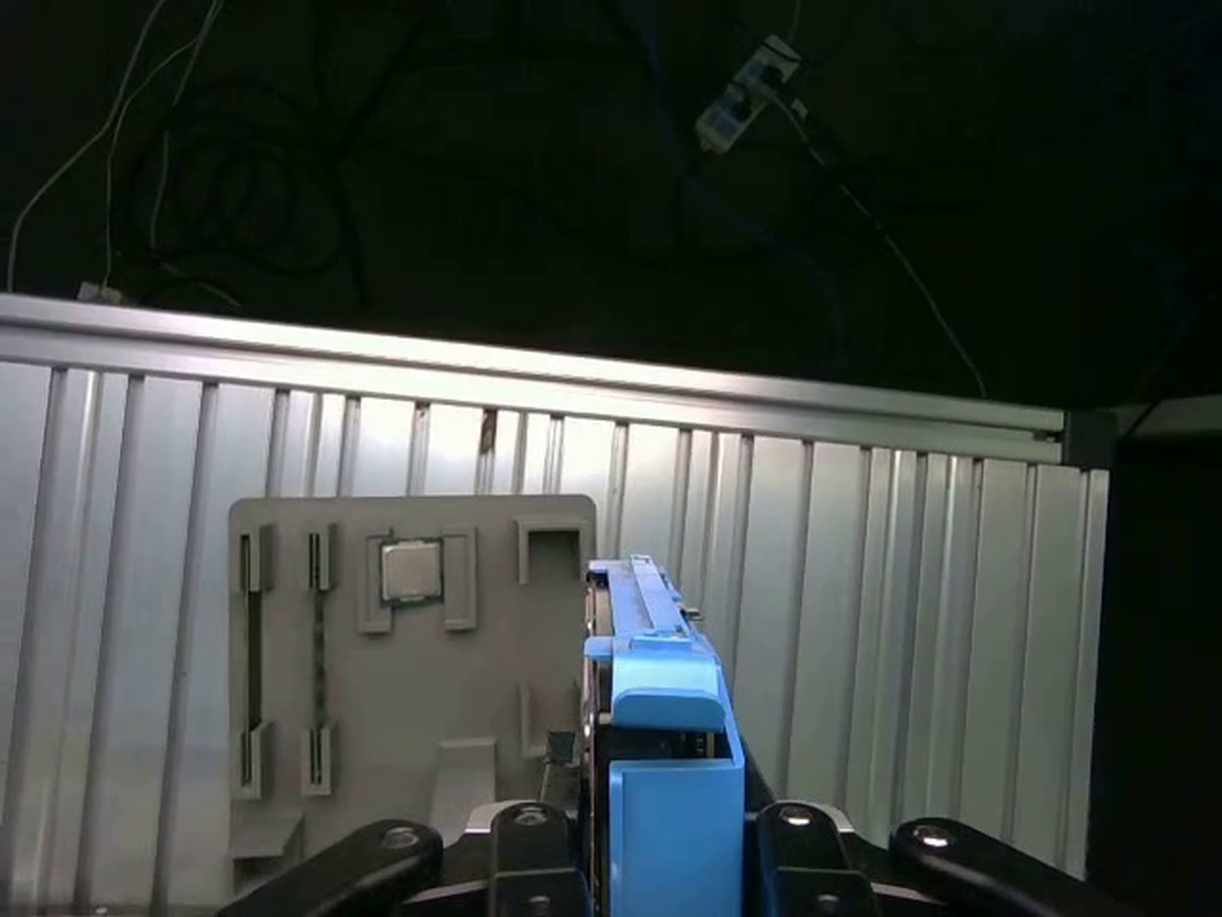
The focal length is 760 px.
1. Does `assert z(the small chip at column 405, row 570) <= z(the disk)` pass, with z the distance along the camera's optical axis?
No
2. Would the grey tray at column 308, row 633 have to move leftward in the picture to reach its centre?
No
3. Suppose the disk stays put and the small chip at column 405, row 570 is blown away from it. Would the small chip at column 405, row 570 drift to the right in the photo?
No
4. Imagine looking back at the camera from the far side of the scene. Would the small chip at column 405, row 570 be on your right or left compared to the disk?
Right
5. If a lamp at the camera lit two equally pale objects, which would get less light, the small chip at column 405, row 570 or the disk?
The small chip
6. To fix the centring error on the grey tray at column 308, row 633, should the camera be rotated right or left?
Left
